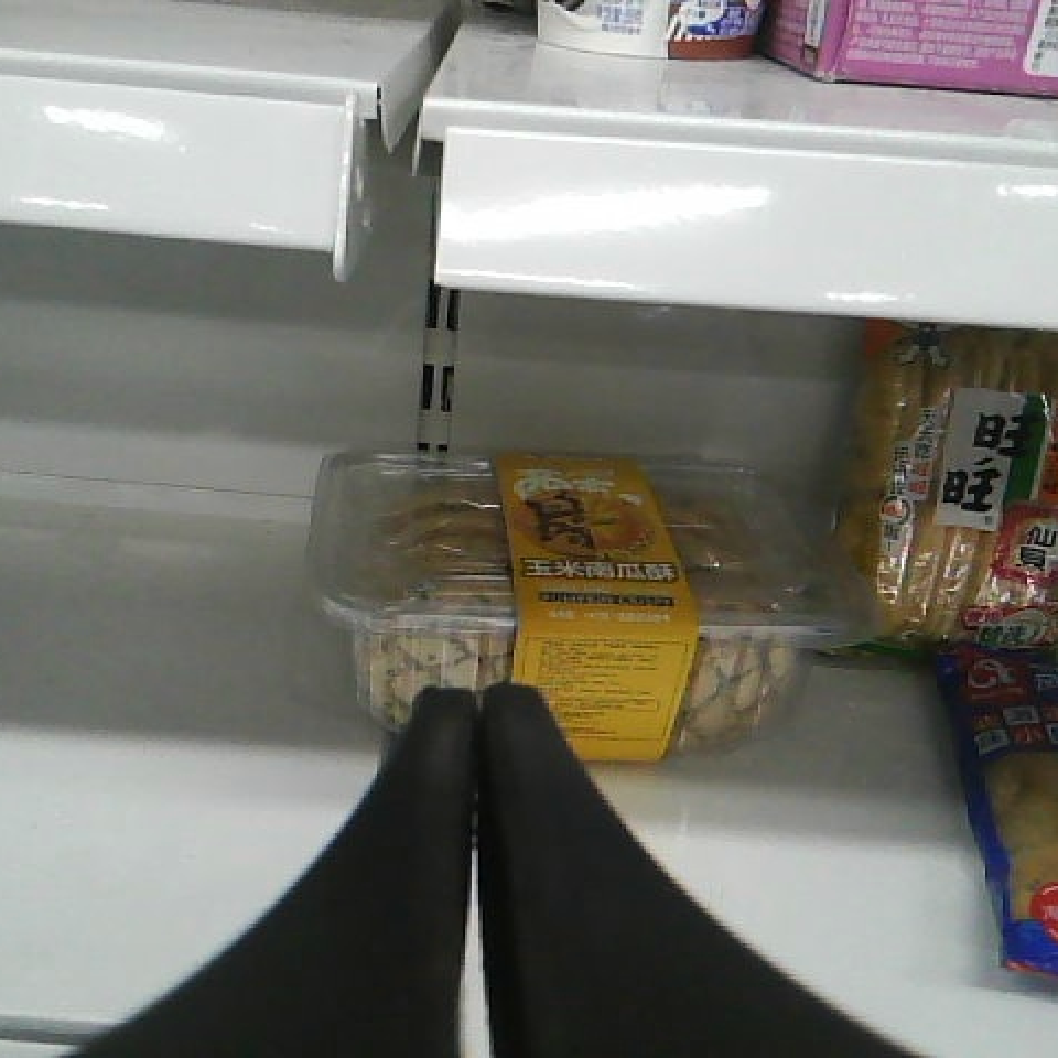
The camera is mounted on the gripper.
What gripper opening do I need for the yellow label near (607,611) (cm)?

around 7.4 centimetres

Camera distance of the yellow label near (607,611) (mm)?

around 437 millimetres

